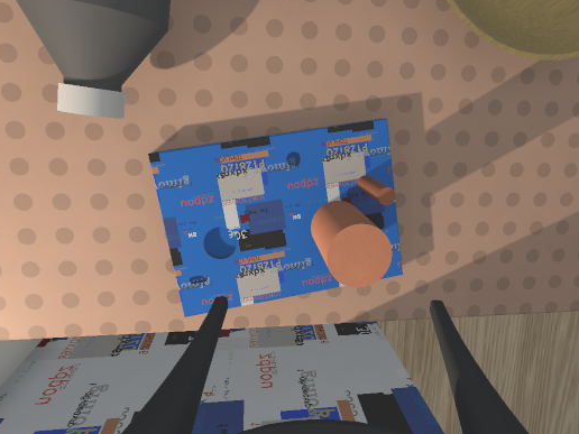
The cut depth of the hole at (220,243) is 0.006 metres.
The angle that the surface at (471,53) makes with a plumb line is 90 deg.
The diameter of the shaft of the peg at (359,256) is 0.034 metres.
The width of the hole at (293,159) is 0.009 metres.
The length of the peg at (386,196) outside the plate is 0.043 metres.
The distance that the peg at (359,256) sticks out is 0.057 metres.
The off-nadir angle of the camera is 15 deg.
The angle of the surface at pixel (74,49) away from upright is 56 deg.
